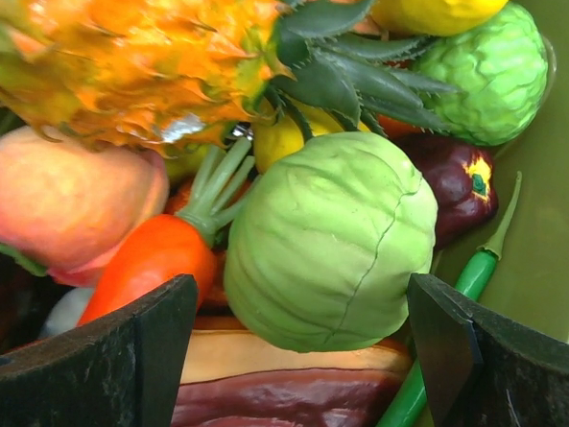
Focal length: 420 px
> State the lateral offset of the carrot located at (164, 250) with respect to the gripper tips. Reply in plain English.
Lining my fingers up with the carrot located at (164, 250) takes a sideways move of 0.056 m left.
> Tell me whether the jaws would still fall short of the carrot located at (164, 250) once pushed 0.0083 m along their axis. Return a boolean.
True
> Estimate the left/right move needed to align the gripper with the yellow pepper located at (441, 16). Reply in plain English.
To line the gripper up with the yellow pepper located at (441, 16), it needs to move 0.059 m right.
> 0.05 m forward along the gripper axis — would that still leave it short of the yellow pepper located at (441, 16)? Return a boolean.
True
